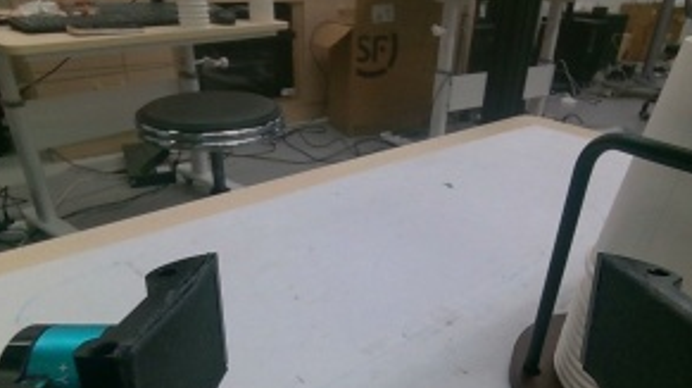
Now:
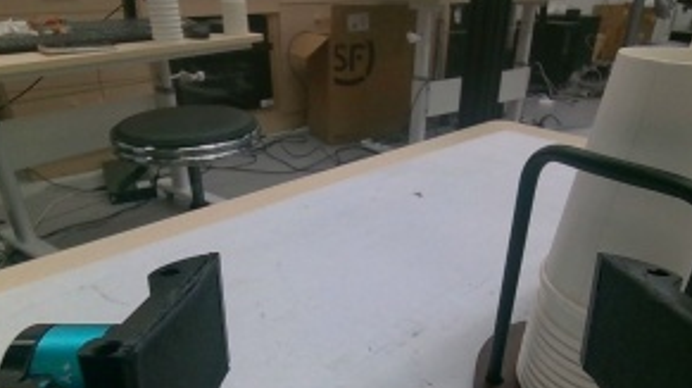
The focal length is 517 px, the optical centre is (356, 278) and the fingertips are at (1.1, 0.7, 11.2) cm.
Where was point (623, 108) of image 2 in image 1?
[688, 96]
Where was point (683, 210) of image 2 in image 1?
out of view
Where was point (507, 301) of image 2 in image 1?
[551, 291]
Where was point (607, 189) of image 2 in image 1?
[665, 180]
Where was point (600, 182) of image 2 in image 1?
[660, 171]
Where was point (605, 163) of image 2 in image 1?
[667, 151]
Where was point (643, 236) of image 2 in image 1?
out of view
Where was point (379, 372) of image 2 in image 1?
[414, 358]
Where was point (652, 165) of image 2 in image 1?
out of view
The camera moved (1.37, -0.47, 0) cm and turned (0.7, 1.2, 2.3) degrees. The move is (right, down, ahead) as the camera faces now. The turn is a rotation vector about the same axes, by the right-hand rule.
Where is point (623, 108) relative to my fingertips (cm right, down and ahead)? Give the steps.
In image 1: (688, 96)
Lens distortion: small
Corrected for the turn = (688, 96) rotated by (-0.7, -1.2, -2.3) degrees = (664, 93)
Shift in x = 664 - 623 = 41 px
Pixels from centre = 664 - 356 = 308 px
Depth = (focal length * move right - pixels from centre * move ahead) / shift = (517 * 1.37 - 308 * 0) / 41 = (708.29 - 0) / 41 = 708.29 / 41 = 17.3 cm
Right of the camera = (x - centre x) * depth / focal length = (623 - 356) * 17.3 / 517 = 8.9 cm
Down from the camera = (y - centre y) * depth / focal length = (108 - 278) * 17.3 / 517 = -5.7 cm
Offset = (right, down, depth) - fingertips = (8.9, -5.7, 17.3) - (1.1, 0.7, 11.2) = (7.8, -6.4, 6.1) cm
Between the fingers? no
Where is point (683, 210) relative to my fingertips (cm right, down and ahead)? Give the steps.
In image 1: out of view, so can't triangulate
Depth ≈ 17.0 cm
Right of the camera ≈ 10.9 cm
Down from the camera ≈ -2.3 cm
Offset = (right, down, depth) - fingertips = (10.9, -2.3, 17.0) - (1.1, 0.7, 11.2) = (9.8, -3.0, 5.8) cm
Between the fingers? no
